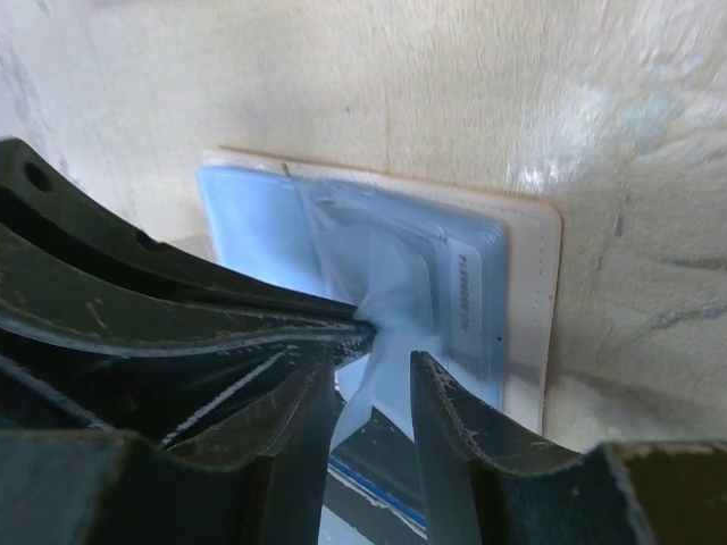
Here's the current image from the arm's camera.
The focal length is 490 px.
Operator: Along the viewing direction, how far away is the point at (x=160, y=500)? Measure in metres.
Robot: About 0.037 metres.
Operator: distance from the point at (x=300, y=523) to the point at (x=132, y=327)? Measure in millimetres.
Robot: About 64 millimetres.
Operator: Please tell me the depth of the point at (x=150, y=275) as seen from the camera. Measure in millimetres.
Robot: About 133 millimetres.
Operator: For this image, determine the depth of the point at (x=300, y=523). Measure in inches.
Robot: About 3.1 inches.
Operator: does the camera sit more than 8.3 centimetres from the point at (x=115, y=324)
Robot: Yes.
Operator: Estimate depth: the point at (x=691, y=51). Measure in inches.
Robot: About 3.4 inches.
